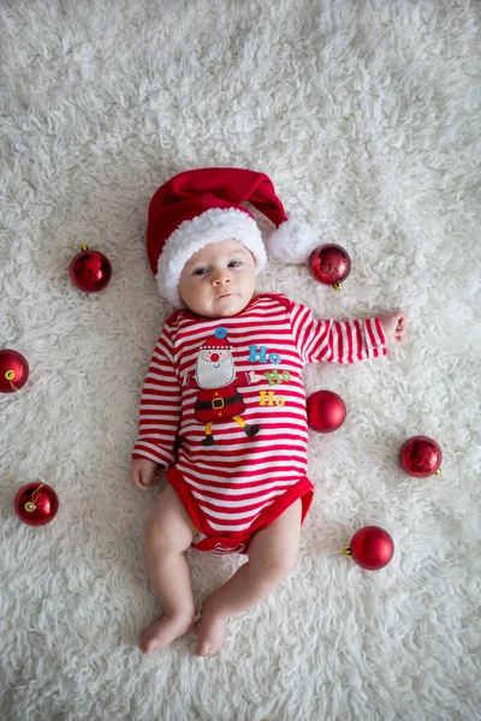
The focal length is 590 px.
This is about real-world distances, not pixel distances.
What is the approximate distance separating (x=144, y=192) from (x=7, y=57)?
1.44 feet

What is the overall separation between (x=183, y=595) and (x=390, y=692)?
18.4 inches

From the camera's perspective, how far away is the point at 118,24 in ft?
4.41

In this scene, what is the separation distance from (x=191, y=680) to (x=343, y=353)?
741 millimetres

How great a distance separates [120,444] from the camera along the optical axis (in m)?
1.29

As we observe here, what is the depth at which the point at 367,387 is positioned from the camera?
131cm

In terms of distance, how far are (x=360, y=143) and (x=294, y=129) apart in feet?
0.51

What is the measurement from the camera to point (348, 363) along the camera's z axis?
132 centimetres

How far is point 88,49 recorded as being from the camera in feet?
4.42

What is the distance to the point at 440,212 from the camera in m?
1.35

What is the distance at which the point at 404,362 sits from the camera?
4.33ft

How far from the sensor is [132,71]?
1351mm

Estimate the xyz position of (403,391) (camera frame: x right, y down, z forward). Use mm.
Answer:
(361, 68, 1313)

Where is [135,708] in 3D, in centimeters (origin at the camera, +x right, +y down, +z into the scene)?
(-21, 70, 119)

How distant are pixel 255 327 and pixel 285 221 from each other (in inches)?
10.0

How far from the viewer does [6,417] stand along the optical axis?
1.29 m

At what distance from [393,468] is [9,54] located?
1267 mm

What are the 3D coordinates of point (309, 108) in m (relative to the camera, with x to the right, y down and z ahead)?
(0.16, -0.58, 1.35)
